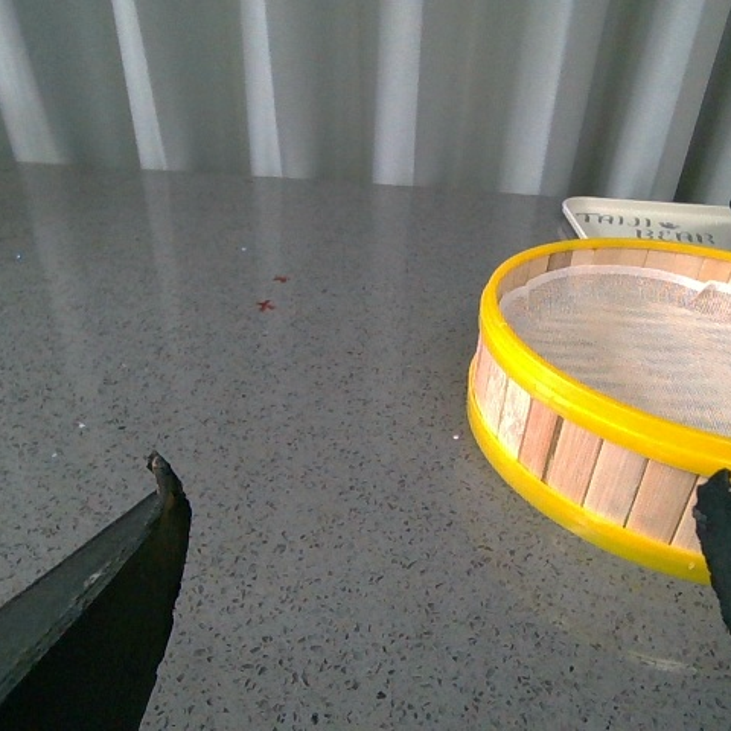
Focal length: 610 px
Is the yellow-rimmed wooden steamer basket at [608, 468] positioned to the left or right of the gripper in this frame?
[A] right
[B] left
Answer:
[A] right
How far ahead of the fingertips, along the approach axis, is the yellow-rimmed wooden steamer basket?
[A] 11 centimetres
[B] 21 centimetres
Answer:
[A] 11 centimetres
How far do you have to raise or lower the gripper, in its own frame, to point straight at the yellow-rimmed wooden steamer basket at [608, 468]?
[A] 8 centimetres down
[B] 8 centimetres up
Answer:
[A] 8 centimetres down
